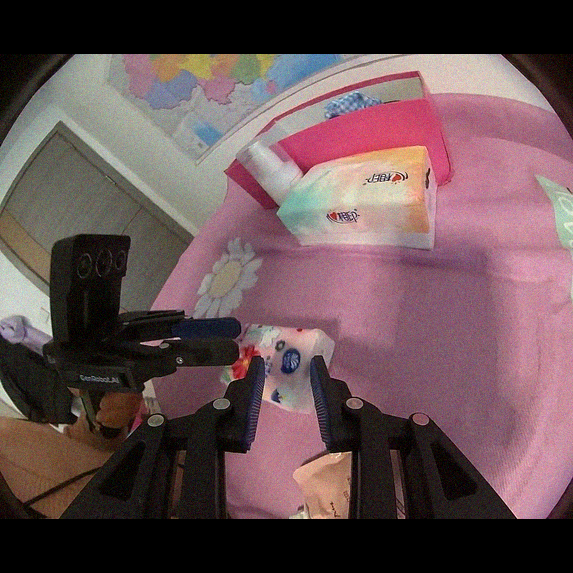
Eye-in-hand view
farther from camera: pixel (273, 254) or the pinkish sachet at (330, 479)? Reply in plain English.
Of pixel (273, 254) and the pinkish sachet at (330, 479), the more remote from the camera is pixel (273, 254).

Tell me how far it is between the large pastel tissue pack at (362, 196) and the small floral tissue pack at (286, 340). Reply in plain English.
The distance separating the large pastel tissue pack at (362, 196) and the small floral tissue pack at (286, 340) is roughly 0.108 metres.

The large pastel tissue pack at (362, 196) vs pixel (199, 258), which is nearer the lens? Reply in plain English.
The nearer to the camera, of the large pastel tissue pack at (362, 196) and pixel (199, 258), is the large pastel tissue pack at (362, 196).

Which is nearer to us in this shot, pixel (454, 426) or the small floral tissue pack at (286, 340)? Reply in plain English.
Between pixel (454, 426) and the small floral tissue pack at (286, 340), the one more in the foreground is pixel (454, 426).

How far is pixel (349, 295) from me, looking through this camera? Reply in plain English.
The camera's distance to pixel (349, 295) comes out to 0.162 metres.

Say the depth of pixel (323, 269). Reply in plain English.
Pixel (323, 269) is at a depth of 0.192 metres.

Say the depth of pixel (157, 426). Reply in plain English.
Pixel (157, 426) appears at a camera distance of 0.059 metres.

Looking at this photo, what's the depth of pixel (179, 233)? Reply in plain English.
The camera's distance to pixel (179, 233) comes out to 1.315 metres.

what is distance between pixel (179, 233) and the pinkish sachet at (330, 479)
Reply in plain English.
A straight line from pixel (179, 233) to the pinkish sachet at (330, 479) would be 1.556 metres long.

